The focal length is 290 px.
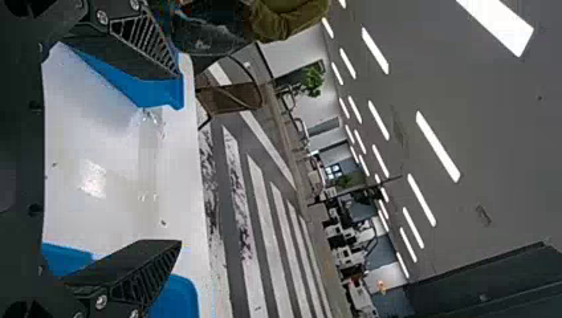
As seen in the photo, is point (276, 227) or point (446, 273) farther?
point (276, 227)

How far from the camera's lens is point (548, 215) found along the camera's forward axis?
260.0 cm

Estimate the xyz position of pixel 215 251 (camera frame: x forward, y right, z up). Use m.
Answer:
(2.197, -0.536, -0.715)

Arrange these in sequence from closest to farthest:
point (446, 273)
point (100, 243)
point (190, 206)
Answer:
point (100, 243) < point (190, 206) < point (446, 273)

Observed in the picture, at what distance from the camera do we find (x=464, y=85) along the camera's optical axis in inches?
123.84

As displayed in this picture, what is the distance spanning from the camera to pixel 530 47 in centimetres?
215.3

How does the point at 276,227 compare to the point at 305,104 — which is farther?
the point at 305,104

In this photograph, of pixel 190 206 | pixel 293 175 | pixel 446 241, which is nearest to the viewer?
pixel 190 206

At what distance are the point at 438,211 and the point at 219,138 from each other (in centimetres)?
450.1

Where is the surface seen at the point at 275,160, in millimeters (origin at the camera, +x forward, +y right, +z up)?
(5842, -212, -66)

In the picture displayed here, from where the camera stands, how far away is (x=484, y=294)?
127.0cm

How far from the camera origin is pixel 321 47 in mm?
7337

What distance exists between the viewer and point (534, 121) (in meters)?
2.361

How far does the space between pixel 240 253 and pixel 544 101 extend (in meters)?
2.765

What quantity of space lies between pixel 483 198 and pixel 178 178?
413.6 centimetres

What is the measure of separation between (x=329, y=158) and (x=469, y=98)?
5545mm

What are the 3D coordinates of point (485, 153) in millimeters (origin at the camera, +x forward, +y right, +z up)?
(3215, 2253, 53)

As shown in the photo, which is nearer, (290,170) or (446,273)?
(446,273)

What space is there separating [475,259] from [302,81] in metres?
5.373

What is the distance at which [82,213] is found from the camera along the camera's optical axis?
34.4cm

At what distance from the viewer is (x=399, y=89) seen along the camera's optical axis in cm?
512.0

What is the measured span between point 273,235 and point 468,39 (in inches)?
123.43

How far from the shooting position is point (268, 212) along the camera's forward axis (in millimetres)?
4013
